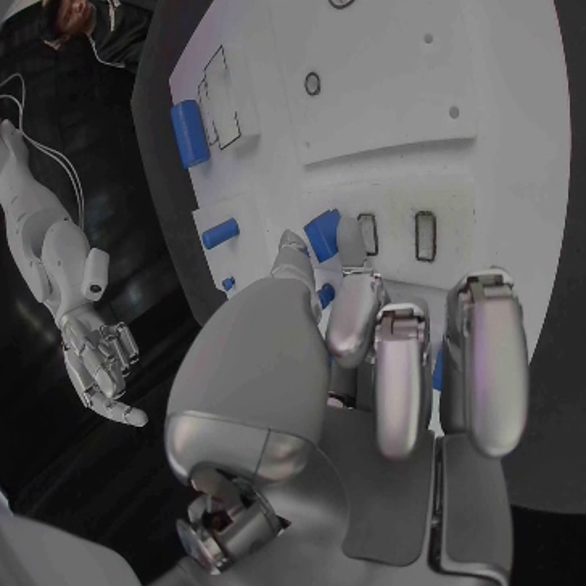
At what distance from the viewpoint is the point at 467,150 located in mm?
76

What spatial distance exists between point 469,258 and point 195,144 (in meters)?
0.27

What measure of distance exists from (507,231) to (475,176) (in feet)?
0.10

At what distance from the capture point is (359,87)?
0.10 meters

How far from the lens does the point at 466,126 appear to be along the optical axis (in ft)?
0.22

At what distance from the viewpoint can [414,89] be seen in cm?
7.7

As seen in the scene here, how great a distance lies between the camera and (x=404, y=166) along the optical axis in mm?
103

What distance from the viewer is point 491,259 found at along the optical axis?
86mm

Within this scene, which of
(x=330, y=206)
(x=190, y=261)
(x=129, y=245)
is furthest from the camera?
(x=129, y=245)

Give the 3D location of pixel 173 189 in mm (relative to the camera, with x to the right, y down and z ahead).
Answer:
(-227, -150, 362)

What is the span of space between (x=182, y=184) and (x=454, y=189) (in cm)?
37.1

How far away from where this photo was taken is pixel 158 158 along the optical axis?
0.37 m

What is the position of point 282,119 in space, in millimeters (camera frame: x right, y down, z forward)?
(-10, -105, 147)

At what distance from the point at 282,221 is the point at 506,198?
6.52 inches

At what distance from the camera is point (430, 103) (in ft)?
0.24

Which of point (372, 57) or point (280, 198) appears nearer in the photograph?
point (372, 57)

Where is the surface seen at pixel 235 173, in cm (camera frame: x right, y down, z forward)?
(-6.1, -9.8, 21.1)

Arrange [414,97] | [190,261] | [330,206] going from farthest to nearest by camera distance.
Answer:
[190,261] → [330,206] → [414,97]

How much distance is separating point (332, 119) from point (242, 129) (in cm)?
8.0

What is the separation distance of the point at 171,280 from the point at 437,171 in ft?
4.20

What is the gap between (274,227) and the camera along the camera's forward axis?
0.661 feet

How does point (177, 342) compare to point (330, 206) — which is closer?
point (330, 206)

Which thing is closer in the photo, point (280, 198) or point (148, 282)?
point (280, 198)
